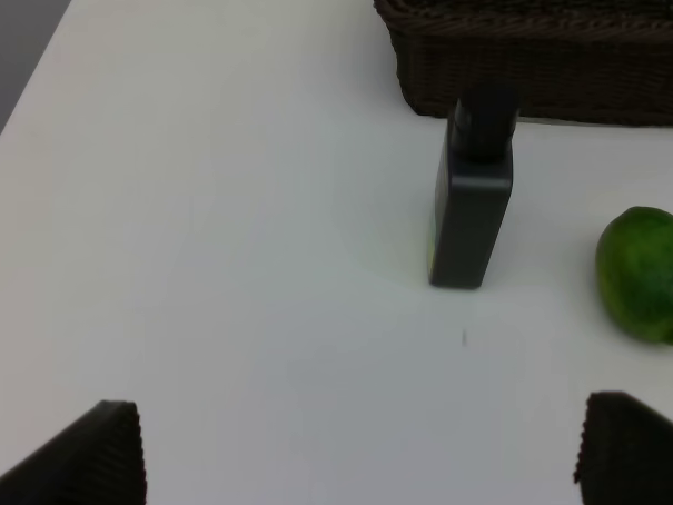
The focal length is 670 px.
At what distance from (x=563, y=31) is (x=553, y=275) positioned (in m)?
0.16

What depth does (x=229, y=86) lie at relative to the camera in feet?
1.77

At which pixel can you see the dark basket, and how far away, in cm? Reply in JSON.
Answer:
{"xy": [538, 60], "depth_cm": 46.2}

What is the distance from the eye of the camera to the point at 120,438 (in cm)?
11.2

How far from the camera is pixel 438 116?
0.52m

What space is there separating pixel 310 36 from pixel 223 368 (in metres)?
0.31

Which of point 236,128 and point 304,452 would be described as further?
point 236,128

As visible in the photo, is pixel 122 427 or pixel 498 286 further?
pixel 498 286

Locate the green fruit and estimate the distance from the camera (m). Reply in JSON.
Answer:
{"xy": [649, 274], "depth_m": 0.380}

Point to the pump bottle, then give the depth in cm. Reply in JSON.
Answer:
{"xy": [473, 206], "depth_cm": 35.8}

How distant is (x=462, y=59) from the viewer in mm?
465

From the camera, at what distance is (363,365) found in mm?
401

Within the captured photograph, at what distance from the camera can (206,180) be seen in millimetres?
481

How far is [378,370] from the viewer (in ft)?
1.31

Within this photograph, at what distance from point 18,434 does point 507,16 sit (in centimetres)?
49.1

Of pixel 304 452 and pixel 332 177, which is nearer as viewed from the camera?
pixel 304 452

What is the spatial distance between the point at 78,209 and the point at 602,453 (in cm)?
41.9

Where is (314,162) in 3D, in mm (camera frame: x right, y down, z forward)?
(-16, -66, 494)

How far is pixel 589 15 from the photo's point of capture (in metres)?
0.58

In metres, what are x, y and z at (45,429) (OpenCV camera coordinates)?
(-0.160, 0.097, 0.375)
